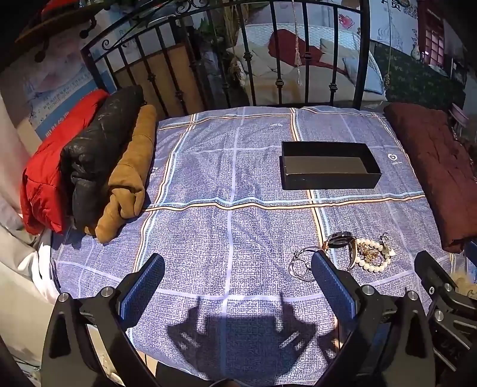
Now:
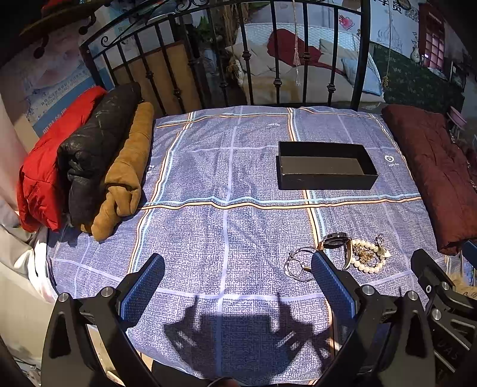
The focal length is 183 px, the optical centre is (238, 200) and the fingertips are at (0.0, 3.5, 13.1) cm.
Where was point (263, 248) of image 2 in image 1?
[267, 249]
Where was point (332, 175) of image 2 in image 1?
[336, 174]
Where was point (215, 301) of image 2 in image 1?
[219, 302]
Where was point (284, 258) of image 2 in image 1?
[288, 258]
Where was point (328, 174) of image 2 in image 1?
[331, 174]
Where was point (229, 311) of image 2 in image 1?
[234, 312]
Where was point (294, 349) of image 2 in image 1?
[299, 349]
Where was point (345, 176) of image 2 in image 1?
[349, 175]
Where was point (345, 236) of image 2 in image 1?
[350, 235]
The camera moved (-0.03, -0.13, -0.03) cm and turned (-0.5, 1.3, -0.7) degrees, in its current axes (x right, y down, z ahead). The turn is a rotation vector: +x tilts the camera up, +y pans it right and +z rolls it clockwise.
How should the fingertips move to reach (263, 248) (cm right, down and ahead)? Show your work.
Match in image 1: (267, 249)
Lens distortion: small
With the camera's turn undone = (267, 249) rotated by (0.5, -1.3, 0.7) degrees = (262, 247)
Shift in x = 262 - 263 = -1 px, too small to triangulate
Depth by eye ≈ 26.2 cm
Right of the camera ≈ 3.7 cm
Down from the camera ≈ 7.1 cm
From the fingertips = (right, down, depth) - fingertips = (3.7, 7.1, 26.2) - (0.0, 3.5, 13.1) = (3.7, 3.6, 13.1) cm
Is that point where the fingertips would close? no
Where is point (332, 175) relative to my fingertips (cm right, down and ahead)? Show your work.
Match in image 1: (336, 174)
Lens distortion: too large to triangulate
Depth by eye ≈ 28.7 cm
Right of the camera ≈ 16.4 cm
Down from the camera ≈ -4.4 cm
From the fingertips = (right, down, depth) - fingertips = (16.4, -4.4, 28.7) - (0.0, 3.5, 13.1) = (16.4, -7.9, 15.6) cm
Is that point where the fingertips would close? no
